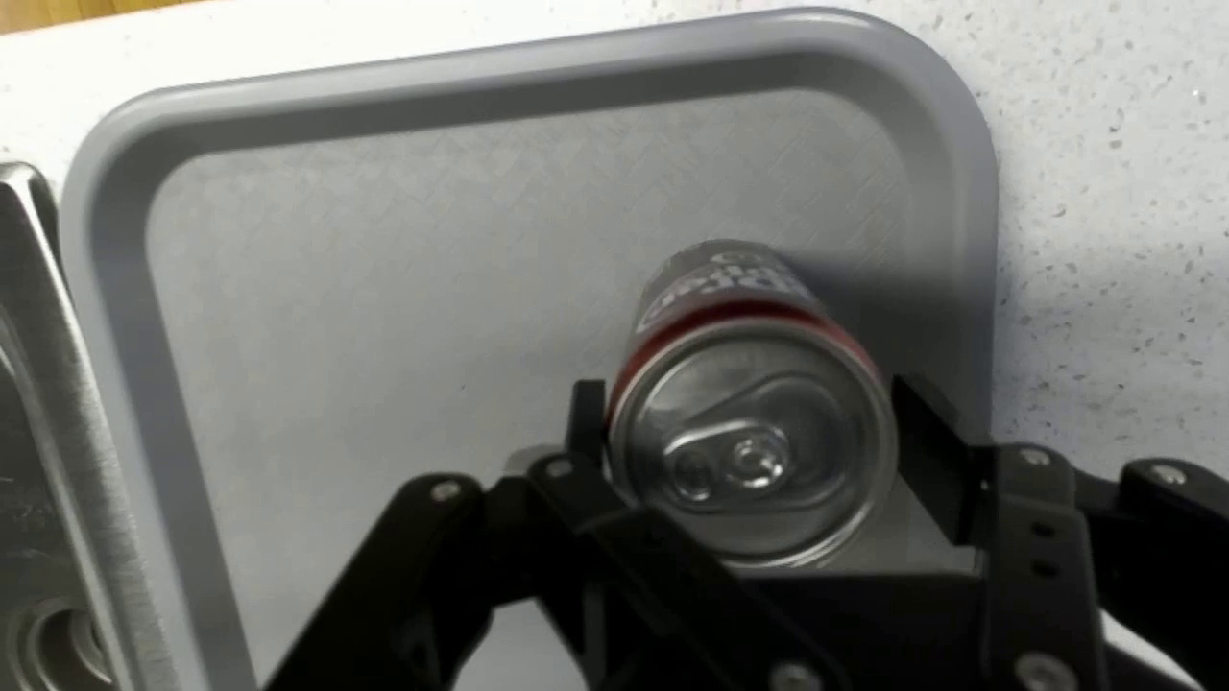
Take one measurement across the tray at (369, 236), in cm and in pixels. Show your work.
True size: about 30.8 cm
Edges: (108, 415), (996, 187)
Apparent size = sqrt((996 - 108)^2 + (415 - 187)^2) = 917 px
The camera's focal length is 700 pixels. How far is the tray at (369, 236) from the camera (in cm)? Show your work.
Distance from the camera = focal length * true size / apparent size = 700 * 30.8 / 917 = 23.5 cm
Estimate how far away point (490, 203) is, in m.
0.234
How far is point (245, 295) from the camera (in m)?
0.253
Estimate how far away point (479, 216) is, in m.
0.235
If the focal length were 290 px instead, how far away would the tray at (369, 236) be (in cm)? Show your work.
Distance from the camera = focal length * true size / apparent size = 290 * 30.8 / 917 = 9.7 cm
